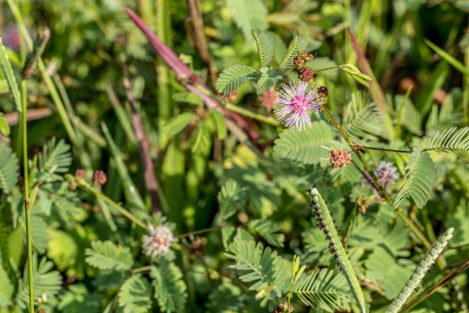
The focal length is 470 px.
In the real world, how wide is the pink puffball flower head located at <297, 105>? (Unit: inches) Number only.
Answer: 0.7
What's the length of the vector from the pink puffball flower head located at <297, 105> to the fern-like compound leaf located at <417, 178>? (Unit: inches) Number only.
Answer: 1.9
